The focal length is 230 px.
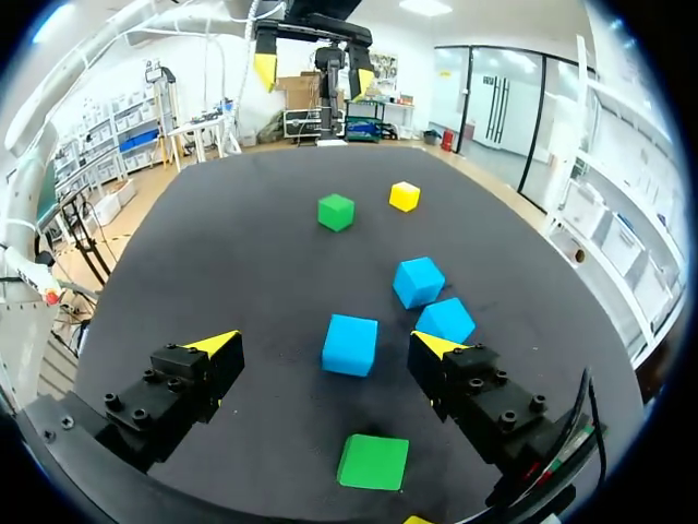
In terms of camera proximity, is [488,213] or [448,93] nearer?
[488,213]

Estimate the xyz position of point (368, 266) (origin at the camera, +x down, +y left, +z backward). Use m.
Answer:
(0.013, -0.034, -0.223)

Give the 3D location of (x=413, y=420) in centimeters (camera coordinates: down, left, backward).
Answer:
(10.8, -5.2, -11.3)

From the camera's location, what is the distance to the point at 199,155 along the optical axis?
2232 millimetres

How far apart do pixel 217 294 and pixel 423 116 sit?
215.06 inches

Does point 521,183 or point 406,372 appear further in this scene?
point 521,183

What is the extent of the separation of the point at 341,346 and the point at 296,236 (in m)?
0.156

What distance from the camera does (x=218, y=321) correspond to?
16.7 centimetres

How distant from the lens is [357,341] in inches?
5.21

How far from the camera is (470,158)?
3633 millimetres

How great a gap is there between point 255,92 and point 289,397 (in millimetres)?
4261

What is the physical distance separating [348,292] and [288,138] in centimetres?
408.1

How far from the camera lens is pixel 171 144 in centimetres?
297.2

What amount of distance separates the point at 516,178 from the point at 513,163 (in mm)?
274

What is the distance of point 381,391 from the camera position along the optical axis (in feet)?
0.432

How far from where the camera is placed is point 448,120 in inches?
148.14

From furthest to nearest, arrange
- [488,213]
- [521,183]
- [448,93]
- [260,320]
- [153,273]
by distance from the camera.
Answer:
[448,93] → [521,183] → [488,213] → [153,273] → [260,320]

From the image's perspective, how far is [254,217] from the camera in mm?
285

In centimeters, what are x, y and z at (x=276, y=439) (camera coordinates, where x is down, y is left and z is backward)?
(11.3, 3.5, -10.3)

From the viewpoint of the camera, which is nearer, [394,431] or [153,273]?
[394,431]

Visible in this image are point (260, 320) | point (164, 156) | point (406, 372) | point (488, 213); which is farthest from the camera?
point (164, 156)

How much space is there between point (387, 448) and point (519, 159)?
4265mm

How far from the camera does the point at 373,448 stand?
0.081m
